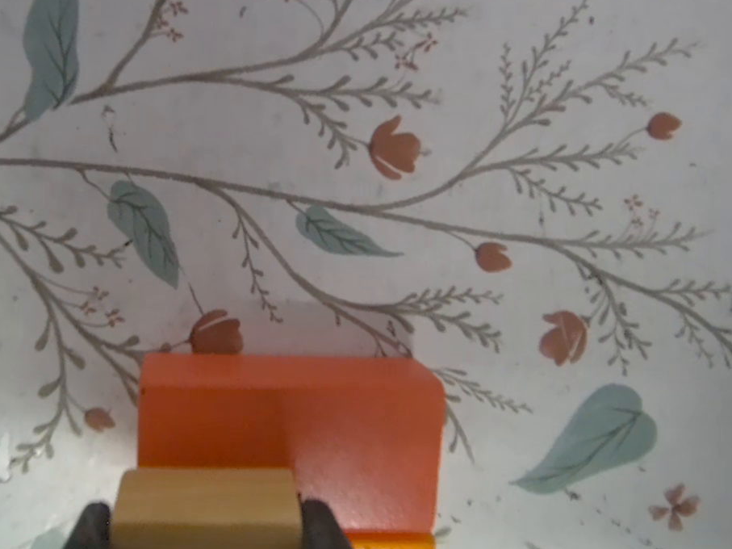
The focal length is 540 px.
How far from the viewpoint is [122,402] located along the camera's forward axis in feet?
0.366

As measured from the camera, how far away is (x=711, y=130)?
141mm

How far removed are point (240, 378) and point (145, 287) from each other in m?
0.027

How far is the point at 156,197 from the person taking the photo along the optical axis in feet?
0.346

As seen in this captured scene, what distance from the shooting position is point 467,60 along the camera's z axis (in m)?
0.121

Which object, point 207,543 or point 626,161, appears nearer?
point 207,543

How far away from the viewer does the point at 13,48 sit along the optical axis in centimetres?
9.0

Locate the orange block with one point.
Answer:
(286, 423)

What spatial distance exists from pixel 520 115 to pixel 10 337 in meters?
0.117

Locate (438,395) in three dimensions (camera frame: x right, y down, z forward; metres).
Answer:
(0.012, 0.022, 0.117)

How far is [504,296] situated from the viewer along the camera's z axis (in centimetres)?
13.4

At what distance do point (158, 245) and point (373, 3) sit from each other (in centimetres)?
6.4

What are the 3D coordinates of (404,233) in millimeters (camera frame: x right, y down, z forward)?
(7, -9, 124)

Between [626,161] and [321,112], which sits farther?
[626,161]

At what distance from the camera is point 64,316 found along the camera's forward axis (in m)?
0.104

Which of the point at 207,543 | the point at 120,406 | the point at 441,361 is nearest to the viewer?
the point at 207,543

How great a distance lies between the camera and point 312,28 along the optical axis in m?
0.109

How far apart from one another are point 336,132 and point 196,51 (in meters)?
0.033
